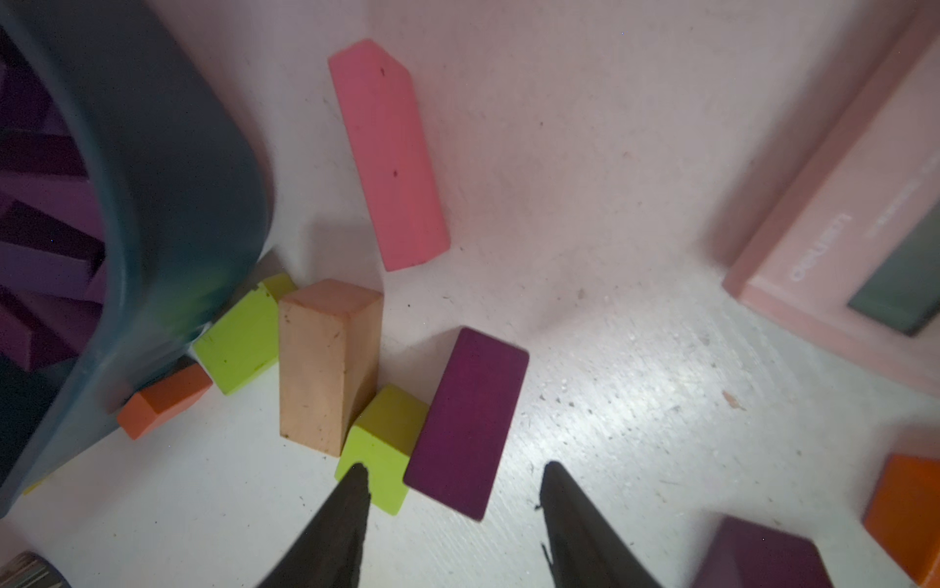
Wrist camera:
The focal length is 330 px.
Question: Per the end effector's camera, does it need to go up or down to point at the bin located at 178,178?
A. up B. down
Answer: A.

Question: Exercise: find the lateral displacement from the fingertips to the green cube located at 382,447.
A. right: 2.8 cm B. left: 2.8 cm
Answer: B.

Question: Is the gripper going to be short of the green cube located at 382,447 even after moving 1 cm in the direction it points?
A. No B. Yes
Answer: B.

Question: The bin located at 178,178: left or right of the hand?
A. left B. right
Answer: A.

